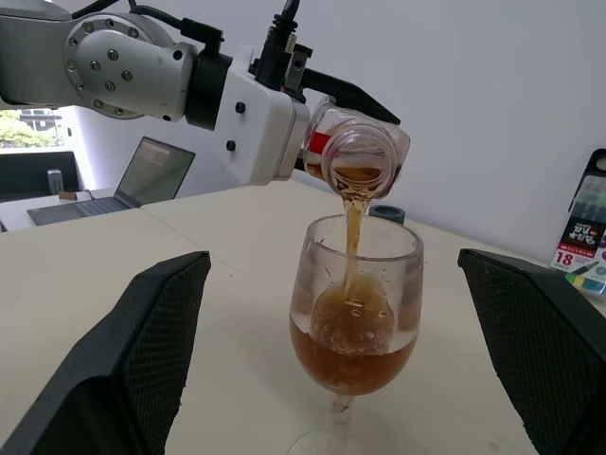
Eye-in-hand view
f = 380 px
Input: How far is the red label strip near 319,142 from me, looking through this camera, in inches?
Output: 7.5
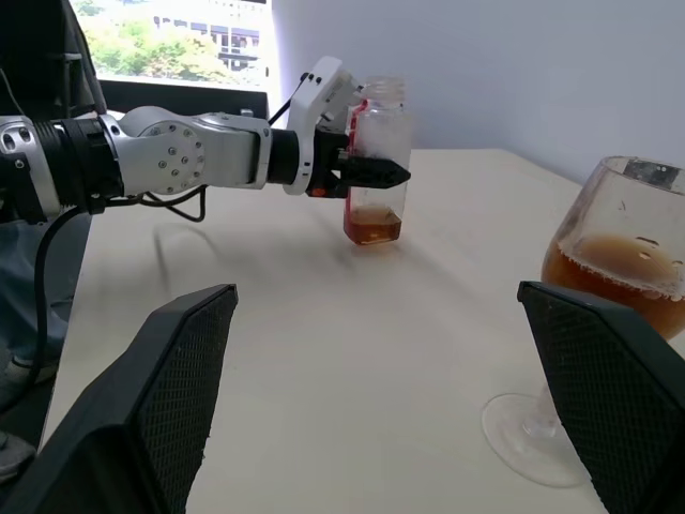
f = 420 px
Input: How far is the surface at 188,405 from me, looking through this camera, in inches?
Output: 2.9
